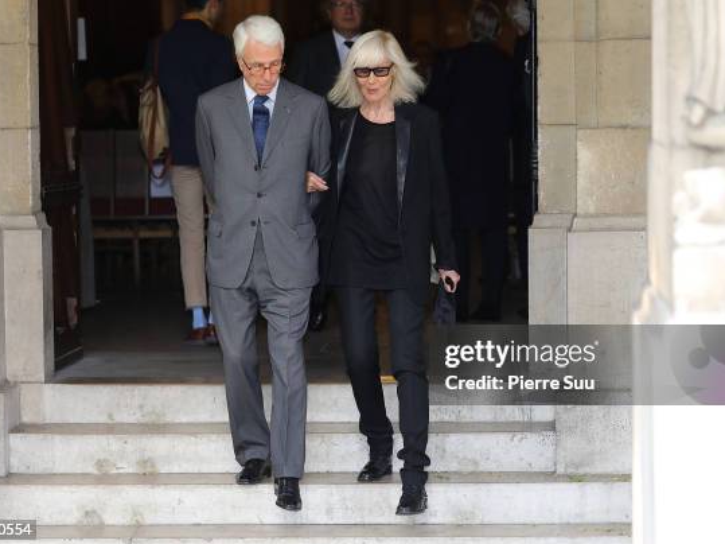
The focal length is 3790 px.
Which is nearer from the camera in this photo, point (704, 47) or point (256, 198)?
point (704, 47)

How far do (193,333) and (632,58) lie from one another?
5044 millimetres

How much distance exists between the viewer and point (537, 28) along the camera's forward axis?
703 inches

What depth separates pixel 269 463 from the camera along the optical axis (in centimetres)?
1726

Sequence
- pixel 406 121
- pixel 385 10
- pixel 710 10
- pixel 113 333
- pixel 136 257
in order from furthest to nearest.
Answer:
pixel 385 10 > pixel 136 257 > pixel 113 333 > pixel 406 121 > pixel 710 10

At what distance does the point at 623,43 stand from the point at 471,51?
16.5 feet

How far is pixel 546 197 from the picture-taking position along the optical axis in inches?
704

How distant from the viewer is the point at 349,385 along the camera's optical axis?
1809cm

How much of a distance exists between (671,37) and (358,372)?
21.0 feet

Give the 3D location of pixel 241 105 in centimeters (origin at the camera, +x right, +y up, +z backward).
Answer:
(-53, 73, -1655)

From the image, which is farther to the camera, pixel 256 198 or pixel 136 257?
pixel 136 257

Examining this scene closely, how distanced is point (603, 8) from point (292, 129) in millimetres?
1893

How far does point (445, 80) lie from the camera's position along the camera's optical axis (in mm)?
22767

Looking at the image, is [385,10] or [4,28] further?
[385,10]

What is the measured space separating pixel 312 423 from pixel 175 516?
1.13m

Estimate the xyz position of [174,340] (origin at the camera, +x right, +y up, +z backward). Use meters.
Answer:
(-1.10, -0.40, -22.19)

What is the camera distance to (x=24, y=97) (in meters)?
18.1

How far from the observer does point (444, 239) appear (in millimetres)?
16532

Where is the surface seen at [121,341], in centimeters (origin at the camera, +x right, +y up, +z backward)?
(-140, -40, -2201)

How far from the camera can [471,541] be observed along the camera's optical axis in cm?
1647

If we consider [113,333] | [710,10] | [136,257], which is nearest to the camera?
[710,10]

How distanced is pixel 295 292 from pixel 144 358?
13.8 feet

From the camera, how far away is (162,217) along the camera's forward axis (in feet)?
94.1
